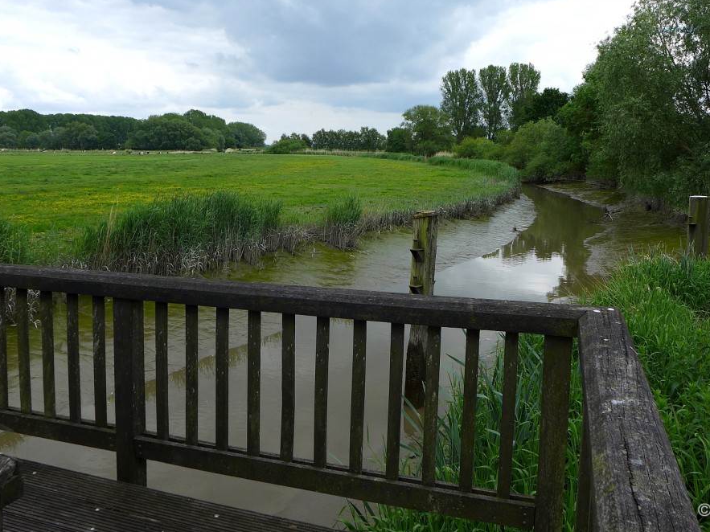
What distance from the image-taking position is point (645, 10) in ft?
77.8

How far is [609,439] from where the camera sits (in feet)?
4.73

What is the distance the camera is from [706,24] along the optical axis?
22.3m

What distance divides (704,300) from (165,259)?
28.3 ft

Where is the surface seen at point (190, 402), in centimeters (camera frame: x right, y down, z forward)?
(-75, 63, 311)

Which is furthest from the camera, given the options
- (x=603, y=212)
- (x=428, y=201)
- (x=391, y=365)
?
(x=603, y=212)

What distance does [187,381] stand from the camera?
3115 millimetres

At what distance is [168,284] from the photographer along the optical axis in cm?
299

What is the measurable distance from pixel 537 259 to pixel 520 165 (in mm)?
54150

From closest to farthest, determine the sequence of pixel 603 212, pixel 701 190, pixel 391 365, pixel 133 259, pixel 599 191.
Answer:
pixel 391 365 < pixel 133 259 < pixel 701 190 < pixel 603 212 < pixel 599 191

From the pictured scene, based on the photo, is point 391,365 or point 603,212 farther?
point 603,212

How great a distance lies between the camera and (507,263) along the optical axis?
1852cm

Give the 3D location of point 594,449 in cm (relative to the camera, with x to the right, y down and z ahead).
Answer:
(50, 39, 145)

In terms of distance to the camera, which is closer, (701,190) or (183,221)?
(183,221)

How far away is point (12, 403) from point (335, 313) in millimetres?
5758

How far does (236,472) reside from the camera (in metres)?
3.02

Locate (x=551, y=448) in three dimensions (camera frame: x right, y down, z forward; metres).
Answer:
(0.75, 0.70, 2.64)

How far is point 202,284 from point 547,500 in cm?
167

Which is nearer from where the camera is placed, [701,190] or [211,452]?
[211,452]

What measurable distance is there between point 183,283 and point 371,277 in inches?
478

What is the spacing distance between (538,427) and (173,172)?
141ft

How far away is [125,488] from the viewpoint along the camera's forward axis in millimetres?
3103

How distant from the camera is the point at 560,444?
2633 mm
